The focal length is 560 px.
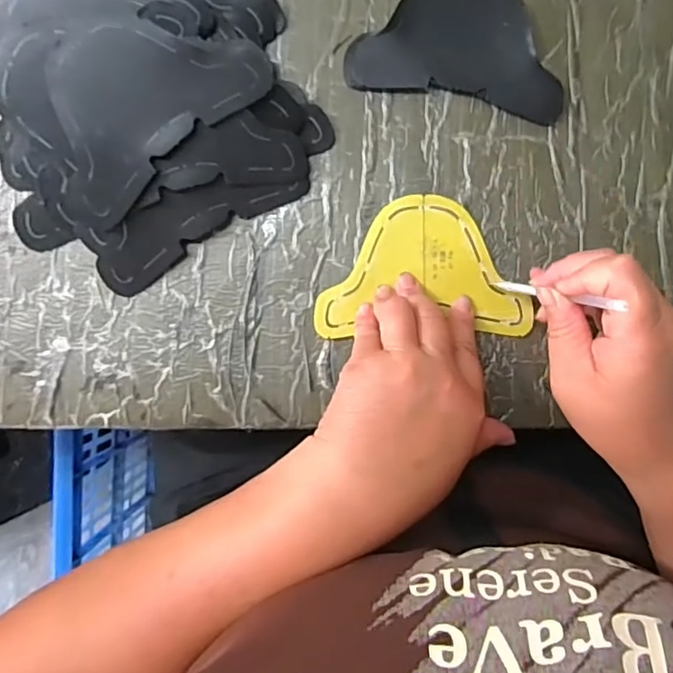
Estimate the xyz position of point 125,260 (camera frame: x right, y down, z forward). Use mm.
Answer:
(-124, -49, 362)

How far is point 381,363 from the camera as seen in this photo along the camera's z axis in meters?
0.291

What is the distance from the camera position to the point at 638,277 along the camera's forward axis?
241 millimetres

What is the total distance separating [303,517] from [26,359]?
0.682 feet

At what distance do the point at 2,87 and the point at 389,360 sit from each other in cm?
26.8

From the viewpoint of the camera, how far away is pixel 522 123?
34.4 centimetres

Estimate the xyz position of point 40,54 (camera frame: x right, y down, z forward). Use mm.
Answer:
(-161, -160, 328)

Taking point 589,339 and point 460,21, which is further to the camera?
point 460,21

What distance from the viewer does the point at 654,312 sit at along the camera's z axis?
241 millimetres

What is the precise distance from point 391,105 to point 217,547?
27.4 centimetres

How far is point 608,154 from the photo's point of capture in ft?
1.109

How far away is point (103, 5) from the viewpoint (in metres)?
0.325

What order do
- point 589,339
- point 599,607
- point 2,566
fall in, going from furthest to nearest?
point 2,566, point 589,339, point 599,607

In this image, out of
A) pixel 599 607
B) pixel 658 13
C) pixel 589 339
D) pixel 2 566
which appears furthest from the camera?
pixel 2 566

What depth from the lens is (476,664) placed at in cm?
23.2

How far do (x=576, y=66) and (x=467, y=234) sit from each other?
0.137 m

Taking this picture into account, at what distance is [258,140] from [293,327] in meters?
0.117

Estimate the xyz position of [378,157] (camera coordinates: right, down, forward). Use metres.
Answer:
(0.028, -0.118, 0.354)

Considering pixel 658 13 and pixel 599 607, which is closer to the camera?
pixel 599 607

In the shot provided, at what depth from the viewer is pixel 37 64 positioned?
32.9 centimetres

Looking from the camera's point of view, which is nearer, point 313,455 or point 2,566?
point 313,455

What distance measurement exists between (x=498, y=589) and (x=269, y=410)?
17.2 centimetres

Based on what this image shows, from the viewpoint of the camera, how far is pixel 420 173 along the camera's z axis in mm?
353
